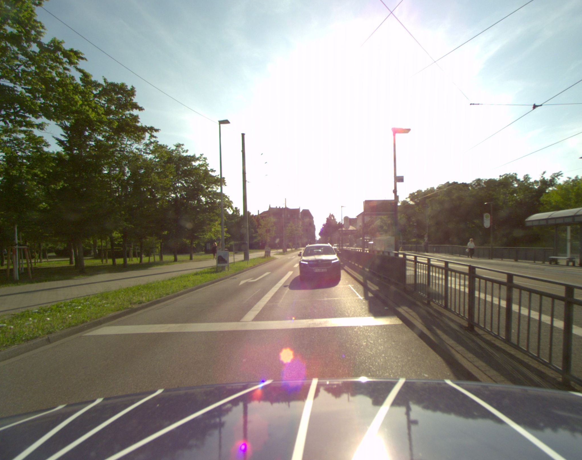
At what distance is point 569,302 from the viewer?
19.5ft

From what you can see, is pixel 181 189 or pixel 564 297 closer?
pixel 564 297

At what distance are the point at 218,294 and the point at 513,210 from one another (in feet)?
144

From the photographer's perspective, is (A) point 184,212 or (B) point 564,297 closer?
(B) point 564,297

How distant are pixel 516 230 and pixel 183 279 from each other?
39.9 meters

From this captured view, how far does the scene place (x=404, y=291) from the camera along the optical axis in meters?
6.14

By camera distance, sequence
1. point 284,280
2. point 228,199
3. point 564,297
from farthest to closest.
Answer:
1. point 228,199
2. point 284,280
3. point 564,297

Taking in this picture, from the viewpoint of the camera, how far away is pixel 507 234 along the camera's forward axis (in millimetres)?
31285

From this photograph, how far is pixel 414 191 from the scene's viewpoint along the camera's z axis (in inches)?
2246

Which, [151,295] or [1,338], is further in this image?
[151,295]

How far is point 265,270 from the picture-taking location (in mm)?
17154

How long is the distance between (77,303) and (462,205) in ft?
153

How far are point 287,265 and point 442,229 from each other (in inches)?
1375

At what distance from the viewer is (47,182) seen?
17324 mm

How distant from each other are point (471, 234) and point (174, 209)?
45.0 m

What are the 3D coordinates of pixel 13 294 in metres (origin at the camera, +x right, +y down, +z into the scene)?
(-8.90, 2.13, 9.14)

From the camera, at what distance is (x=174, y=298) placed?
334 inches

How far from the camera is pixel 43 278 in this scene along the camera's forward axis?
13.9 m

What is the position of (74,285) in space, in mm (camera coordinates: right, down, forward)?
(-8487, 2233, 10941)

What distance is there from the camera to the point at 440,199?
40724mm

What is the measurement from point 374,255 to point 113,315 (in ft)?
27.4

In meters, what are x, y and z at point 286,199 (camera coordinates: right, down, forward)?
(-0.67, -6.12, 54.48)

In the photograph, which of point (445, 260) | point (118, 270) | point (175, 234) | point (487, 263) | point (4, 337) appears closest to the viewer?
point (4, 337)
